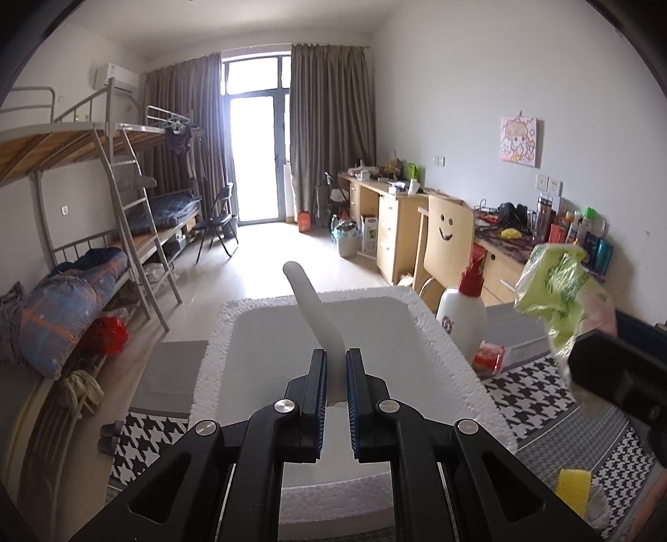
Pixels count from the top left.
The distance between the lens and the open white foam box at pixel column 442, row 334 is 17.3 cm.
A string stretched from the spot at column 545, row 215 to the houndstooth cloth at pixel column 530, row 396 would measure 103.4 cm.
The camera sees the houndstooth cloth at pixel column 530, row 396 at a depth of 27.5 cm.
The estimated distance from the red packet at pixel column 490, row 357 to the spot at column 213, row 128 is 369.6 cm.
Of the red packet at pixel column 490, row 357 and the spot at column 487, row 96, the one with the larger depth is the spot at column 487, row 96.
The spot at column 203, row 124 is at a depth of 254.8 cm.
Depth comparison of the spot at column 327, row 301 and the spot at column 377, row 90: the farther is the spot at column 377, row 90.
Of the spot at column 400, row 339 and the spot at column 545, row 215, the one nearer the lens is the spot at column 400, row 339.
